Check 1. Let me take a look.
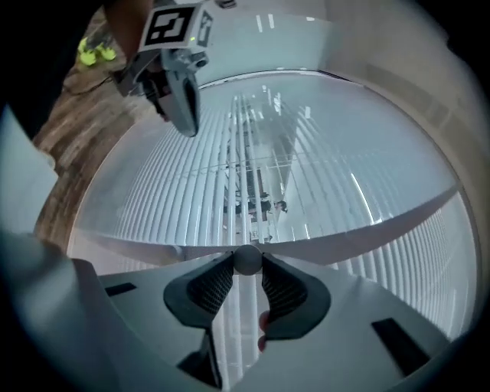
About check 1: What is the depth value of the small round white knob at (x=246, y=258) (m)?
Its depth is about 0.106 m.
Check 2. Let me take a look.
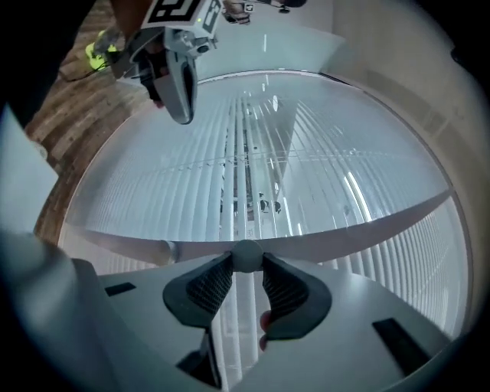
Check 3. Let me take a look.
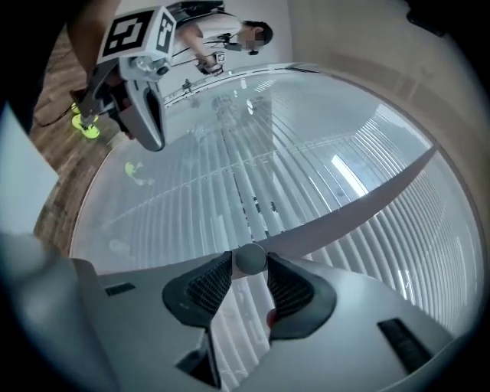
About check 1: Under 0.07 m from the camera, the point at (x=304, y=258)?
No.
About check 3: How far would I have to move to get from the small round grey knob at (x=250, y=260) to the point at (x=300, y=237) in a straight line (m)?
0.060 m or so.
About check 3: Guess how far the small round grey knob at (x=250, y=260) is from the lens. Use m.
Maybe 0.104 m.
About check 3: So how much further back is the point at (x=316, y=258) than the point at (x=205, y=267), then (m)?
Just about 0.037 m.
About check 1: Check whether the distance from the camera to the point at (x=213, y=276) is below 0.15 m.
Yes.
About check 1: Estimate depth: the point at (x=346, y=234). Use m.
Close to 0.108 m.
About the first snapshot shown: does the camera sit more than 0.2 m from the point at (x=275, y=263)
No.
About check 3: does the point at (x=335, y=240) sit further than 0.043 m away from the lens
Yes.
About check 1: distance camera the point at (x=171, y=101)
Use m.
About 0.105 m from the camera.
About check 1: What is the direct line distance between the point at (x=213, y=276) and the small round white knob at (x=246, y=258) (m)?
approx 0.040 m
